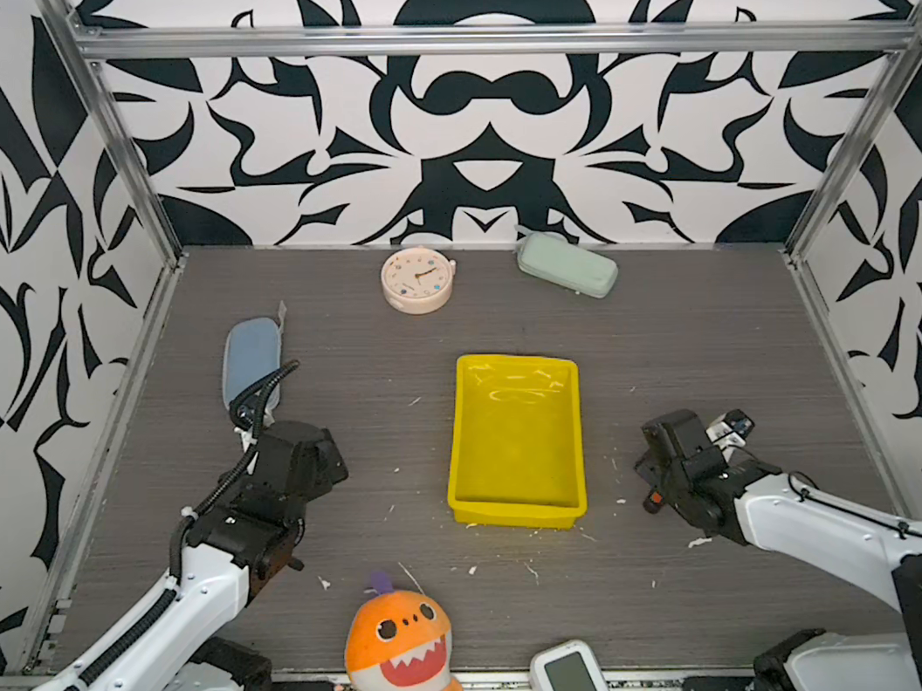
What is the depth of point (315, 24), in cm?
95.6
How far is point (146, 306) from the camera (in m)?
1.213
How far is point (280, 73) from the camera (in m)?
1.007
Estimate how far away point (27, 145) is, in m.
0.883
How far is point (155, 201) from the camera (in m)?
1.185
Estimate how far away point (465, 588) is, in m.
0.857
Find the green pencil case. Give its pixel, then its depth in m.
(590, 272), 1.167 m
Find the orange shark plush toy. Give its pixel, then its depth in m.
(398, 648), 0.719 m
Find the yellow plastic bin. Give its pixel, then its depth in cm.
(518, 459), 97.4 cm
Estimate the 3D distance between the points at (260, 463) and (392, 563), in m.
0.307
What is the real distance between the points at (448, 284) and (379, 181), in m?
0.223
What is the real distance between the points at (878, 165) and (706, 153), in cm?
25.8
